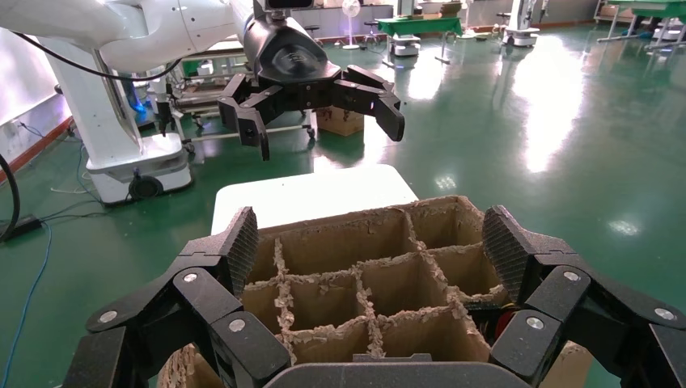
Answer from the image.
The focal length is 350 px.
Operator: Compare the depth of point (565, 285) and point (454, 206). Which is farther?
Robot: Between point (454, 206) and point (565, 285), the one that lies farther from the camera is point (454, 206).
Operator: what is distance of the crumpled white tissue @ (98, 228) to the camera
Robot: I'd need a view that shows the crumpled white tissue, and this one doesn't.
